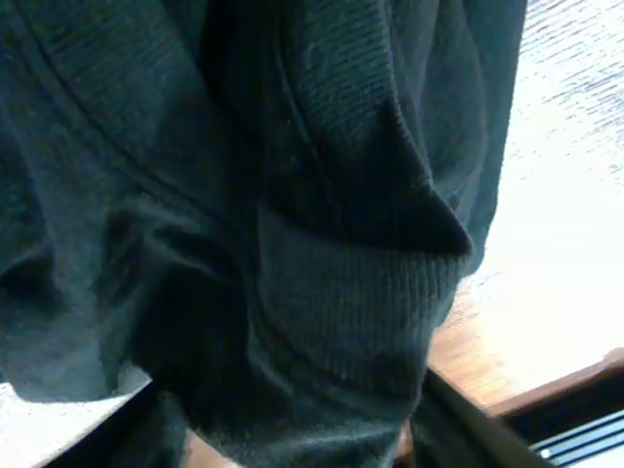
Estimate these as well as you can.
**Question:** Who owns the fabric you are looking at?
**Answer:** Can't tell from the photo

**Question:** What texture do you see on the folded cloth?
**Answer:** The cloth has fine, ribbed lines running across its folds.

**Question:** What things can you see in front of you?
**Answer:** Dark crumpled fabric, a pale surface, dark gripper parts

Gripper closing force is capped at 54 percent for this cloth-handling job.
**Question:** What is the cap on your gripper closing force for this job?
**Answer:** 54 percent

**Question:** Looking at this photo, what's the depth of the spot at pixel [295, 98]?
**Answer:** It's roughly 3.2 in from the lens.

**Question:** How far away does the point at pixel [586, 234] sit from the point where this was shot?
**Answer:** 7.4 in or so.

